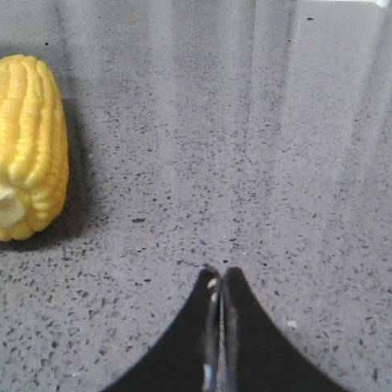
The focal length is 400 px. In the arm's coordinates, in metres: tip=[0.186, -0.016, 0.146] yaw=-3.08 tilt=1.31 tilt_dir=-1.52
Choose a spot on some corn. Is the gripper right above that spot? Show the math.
Corn: at (12, 147)
Spot straight below the gripper: (222, 371)
Gap right in the picture ≈ -0.086 m
Gap up in the picture ≈ 0.070 m
Picture right, in the arm's axes = (cos(yaw), sin(yaw)) = (cos(-3.08), sin(-3.08)) = (-0.998, -0.062)
Picture up, in the arm's axes = (-sin(yaw), cos(yaw)) = (0.062, -0.998)
Move = gap right × picture right + gap up × picture up = -0.086 × (-0.998, -0.062) + 0.070 × (0.062, -0.998) = (0.090, -0.065) m
Goal = tip + move = (0.186, -0.016) + (0.090, -0.065) = (0.276, -0.081) m
Length of the move = √(0.090² + (-0.065)²) = 0.111 m
Lined up (within 0.02 m)? 0.111 ≥ 0.02, so no
